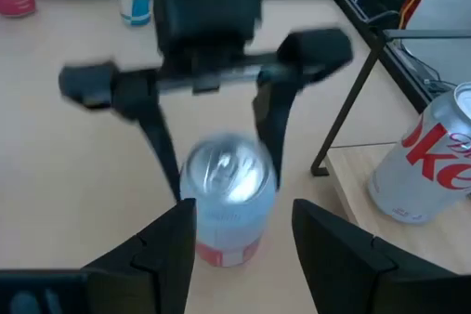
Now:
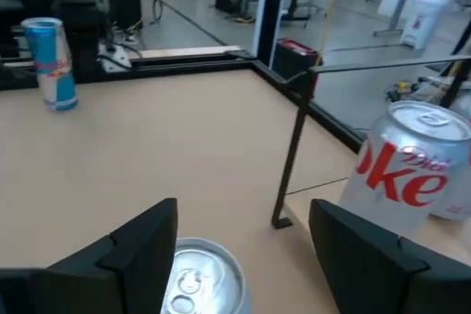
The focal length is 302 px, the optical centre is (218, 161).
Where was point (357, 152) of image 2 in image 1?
[418, 115]
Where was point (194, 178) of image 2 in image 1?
[248, 114]
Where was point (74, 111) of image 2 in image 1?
[146, 28]
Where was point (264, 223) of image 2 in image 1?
[304, 168]
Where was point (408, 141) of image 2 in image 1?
[460, 128]
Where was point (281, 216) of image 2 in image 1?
[320, 165]
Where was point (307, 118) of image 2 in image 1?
[377, 65]
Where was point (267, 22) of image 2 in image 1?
out of view
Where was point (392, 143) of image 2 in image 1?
[443, 126]
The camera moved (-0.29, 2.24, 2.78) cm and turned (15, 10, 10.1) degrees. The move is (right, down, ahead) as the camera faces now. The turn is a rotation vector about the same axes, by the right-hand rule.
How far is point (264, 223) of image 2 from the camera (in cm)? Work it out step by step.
Match in image 1: (304, 168)
Lens distortion: small
Without the rotation = (304, 168) rotated by (-15, -10, -10.1) degrees = (258, 237)
Parallax in y = 237 − 223 = 14 px
Pixels from centre = 237 − 161 = 76 px
Depth = (focal length × move down − pixels from centre × move ahead) ÷ parallax = (302 × 2.24 − 76 × 2.78) ÷ 14 = (676.48 − 211.28) ÷ 14 = 465.2 ÷ 14 = 33.2 cm
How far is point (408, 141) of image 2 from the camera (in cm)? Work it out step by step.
Match in image 1: (460, 128)
Lens distortion: small
Without the rotation = (460, 128) rotated by (-15, -10, -10.1) degrees = (380, 174)
Parallax in y = 174 − 141 = 33 px
Pixels from centre = 174 − 161 = 13 px
Depth = (focal length × move down − pixels from centre × move ahead) ÷ parallax = (302 × 2.24 − 13 × 2.78) ÷ 33 = (676.48 − 36.14) ÷ 33 = 640.34 ÷ 33 = 19.4 cm
